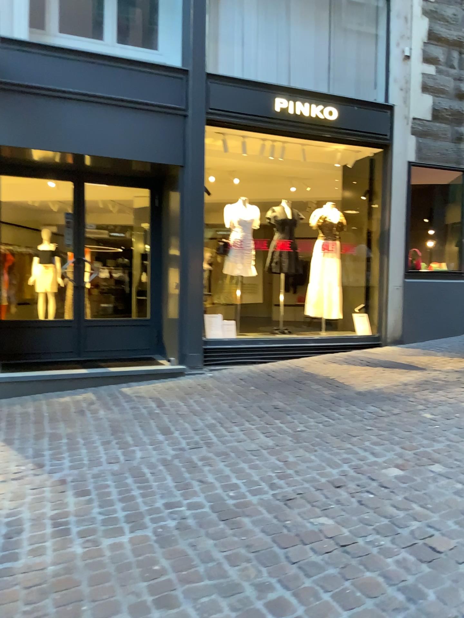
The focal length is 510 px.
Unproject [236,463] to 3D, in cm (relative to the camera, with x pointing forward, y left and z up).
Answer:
(299, -3, -94)

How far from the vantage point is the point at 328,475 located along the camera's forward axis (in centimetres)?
275

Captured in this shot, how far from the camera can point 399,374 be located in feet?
16.3

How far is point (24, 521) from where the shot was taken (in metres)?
2.37

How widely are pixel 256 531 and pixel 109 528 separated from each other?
2.15 ft

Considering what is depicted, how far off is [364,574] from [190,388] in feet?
10.6

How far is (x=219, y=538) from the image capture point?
2148 millimetres

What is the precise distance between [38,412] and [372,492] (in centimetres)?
285

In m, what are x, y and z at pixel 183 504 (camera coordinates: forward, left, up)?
(2.48, 0.23, -0.98)

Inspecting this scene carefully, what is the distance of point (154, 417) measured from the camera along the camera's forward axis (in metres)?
4.02

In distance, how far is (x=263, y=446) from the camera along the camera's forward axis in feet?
10.7

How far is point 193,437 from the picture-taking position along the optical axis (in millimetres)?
3518

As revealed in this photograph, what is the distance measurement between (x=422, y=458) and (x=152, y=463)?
1548mm

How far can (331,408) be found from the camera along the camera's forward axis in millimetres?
4047

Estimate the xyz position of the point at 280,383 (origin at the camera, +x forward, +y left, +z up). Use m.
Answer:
(4.97, -0.48, -0.79)

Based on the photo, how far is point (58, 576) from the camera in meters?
1.94
